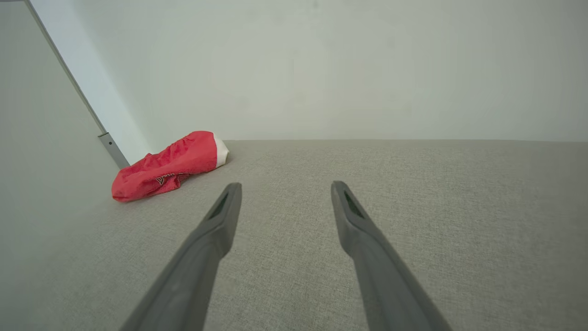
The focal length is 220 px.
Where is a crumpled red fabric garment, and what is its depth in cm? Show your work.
Pixel: (177, 160)
Endpoints: (112, 195), (222, 142)
Size in the image = √((222 - 112)² + (195 - 142)²) = 122 px
True size ≈ 21.1 cm
Depth = focal length × true size / size in the image = 220 × 21.1 / 122 = 38.0 cm
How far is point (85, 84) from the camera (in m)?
0.915
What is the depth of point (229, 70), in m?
0.655
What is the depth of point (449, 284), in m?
0.162
